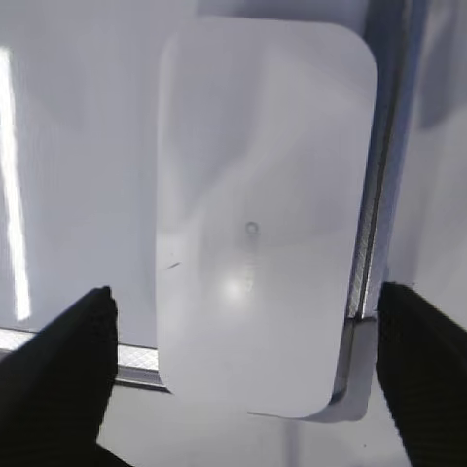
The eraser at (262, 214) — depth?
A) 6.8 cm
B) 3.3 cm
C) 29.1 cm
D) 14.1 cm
D) 14.1 cm

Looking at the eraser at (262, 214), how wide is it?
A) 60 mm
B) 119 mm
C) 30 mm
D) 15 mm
A) 60 mm

